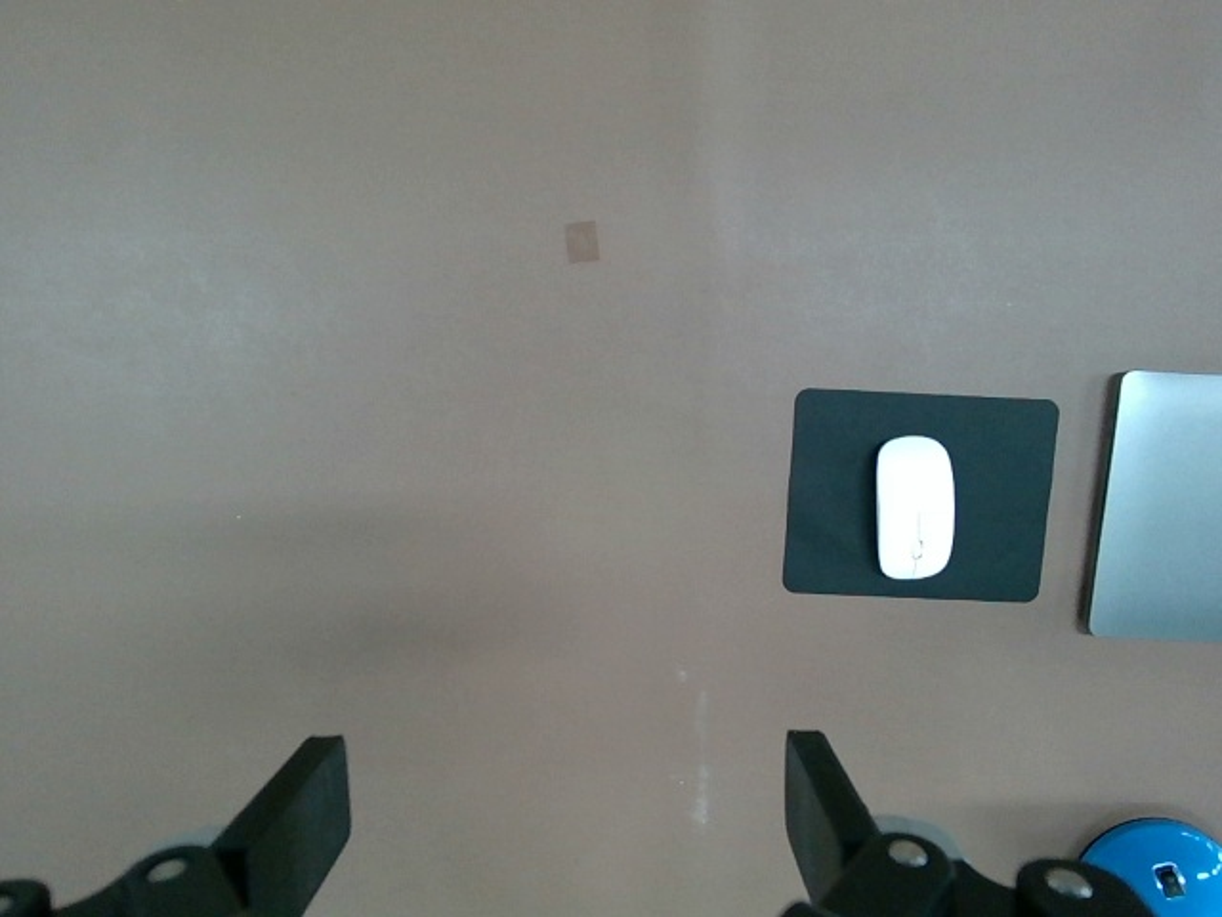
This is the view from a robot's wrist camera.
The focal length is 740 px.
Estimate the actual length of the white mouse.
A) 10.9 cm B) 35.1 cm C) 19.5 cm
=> A
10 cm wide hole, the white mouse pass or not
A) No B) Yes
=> B
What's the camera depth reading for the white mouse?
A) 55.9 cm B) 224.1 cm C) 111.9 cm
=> A
